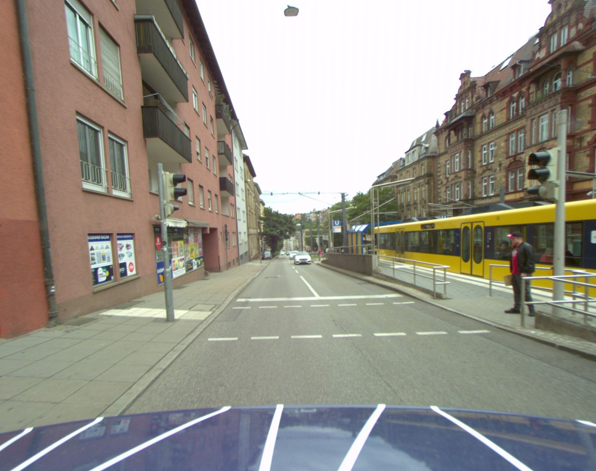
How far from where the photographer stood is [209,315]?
764cm

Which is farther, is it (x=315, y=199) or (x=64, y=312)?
(x=315, y=199)

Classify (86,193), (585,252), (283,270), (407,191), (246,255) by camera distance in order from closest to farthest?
1. (86,193)
2. (585,252)
3. (283,270)
4. (246,255)
5. (407,191)

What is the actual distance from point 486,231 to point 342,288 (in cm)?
574

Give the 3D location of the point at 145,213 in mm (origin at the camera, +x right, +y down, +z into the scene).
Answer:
(-5103, -715, 9742)

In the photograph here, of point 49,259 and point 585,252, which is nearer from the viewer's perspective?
point 49,259

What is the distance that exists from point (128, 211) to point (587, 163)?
32.4 meters

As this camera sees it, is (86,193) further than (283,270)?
No

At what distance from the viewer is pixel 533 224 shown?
9417 millimetres

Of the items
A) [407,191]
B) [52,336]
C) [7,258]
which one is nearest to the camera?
[7,258]

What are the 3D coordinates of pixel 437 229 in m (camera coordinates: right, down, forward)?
(6.64, -0.27, 14.94)

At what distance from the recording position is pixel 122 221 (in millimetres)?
8267

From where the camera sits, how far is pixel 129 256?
28.5 feet

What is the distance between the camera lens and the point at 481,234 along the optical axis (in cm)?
1173

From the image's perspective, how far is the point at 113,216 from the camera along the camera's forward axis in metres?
7.85

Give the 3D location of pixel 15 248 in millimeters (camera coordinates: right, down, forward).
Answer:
(-4740, 221, 4743)

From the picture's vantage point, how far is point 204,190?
18.1 metres

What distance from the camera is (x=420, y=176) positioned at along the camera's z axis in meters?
51.7

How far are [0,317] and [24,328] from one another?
0.50 m

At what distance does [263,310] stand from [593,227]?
841cm

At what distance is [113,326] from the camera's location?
6046mm

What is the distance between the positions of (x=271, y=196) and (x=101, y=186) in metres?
14.4

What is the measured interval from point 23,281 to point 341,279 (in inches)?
547
